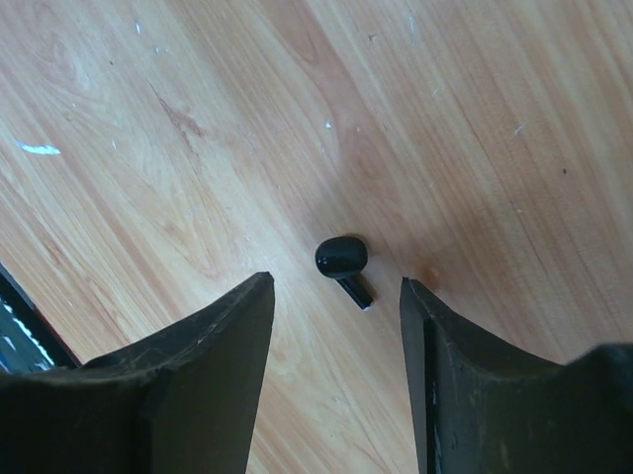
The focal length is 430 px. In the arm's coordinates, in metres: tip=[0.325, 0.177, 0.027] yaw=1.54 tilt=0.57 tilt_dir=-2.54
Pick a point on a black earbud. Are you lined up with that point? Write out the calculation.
Black earbud: pixel (342, 251)
Going straight down, the gripper lands at: (342, 277)
Error right in the image ≈ 0.000 m
Error up in the image ≈ 0.010 m
Image right, in the arm's axes = (cos(yaw), sin(yaw)) = (cos(1.54), sin(1.54)) = (0.031, 1.000)
Image up, in the arm's axes = (-sin(yaw), cos(yaw)) = (-1.000, 0.031)
Move = error right × image right + error up × image up = 0.000 × (0.031, 1.000) + 0.010 × (-1.000, 0.031) = (-0.010, 0.000) m
Target = tip + move = (0.325, 0.177) + (-0.010, 0.000) = (0.315, 0.177) m
Distance to move = √((-0.010)² + 0.000²) = 0.010 m
Lined up (within 0.02 m)? 0.010 < 0.02, so yes
